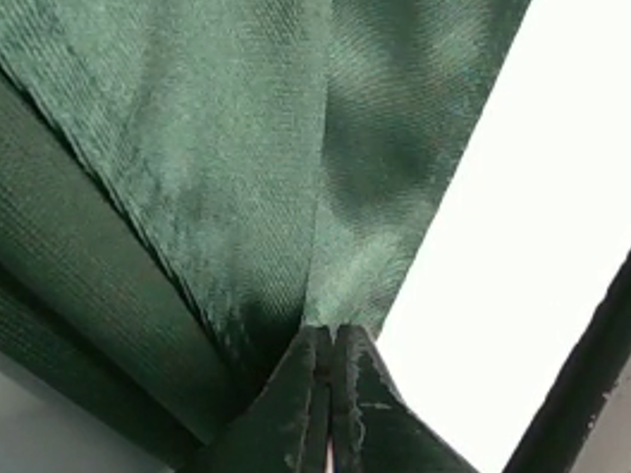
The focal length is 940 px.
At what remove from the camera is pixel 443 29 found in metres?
0.160

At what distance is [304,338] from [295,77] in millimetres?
38

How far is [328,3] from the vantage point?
0.133 meters

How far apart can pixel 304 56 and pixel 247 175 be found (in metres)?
0.019

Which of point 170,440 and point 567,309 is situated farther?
point 567,309

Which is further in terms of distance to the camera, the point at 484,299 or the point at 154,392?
the point at 484,299

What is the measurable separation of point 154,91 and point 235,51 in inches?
0.62

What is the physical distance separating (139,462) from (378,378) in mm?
35

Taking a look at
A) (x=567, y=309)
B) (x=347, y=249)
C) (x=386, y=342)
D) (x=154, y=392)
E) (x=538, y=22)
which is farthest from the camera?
(x=567, y=309)

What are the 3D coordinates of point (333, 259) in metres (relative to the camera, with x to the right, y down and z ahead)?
(0.003, 0.004, 0.149)

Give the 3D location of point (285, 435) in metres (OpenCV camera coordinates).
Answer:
(-0.003, 0.021, 0.099)

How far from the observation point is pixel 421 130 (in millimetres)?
161

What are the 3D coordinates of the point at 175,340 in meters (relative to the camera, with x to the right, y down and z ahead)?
(-0.018, 0.013, 0.119)

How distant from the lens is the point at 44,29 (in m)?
0.092

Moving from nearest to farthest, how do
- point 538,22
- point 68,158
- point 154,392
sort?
point 68,158, point 154,392, point 538,22

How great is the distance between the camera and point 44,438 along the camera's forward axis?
112 mm

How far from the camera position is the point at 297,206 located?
0.135 m

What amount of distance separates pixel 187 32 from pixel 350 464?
2.10 inches

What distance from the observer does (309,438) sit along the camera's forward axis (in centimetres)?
10.0

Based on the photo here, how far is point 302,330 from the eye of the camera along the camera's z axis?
0.143 metres

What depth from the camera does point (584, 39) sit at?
0.777ft

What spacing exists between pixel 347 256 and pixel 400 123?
0.025m

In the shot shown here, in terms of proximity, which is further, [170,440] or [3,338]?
[170,440]
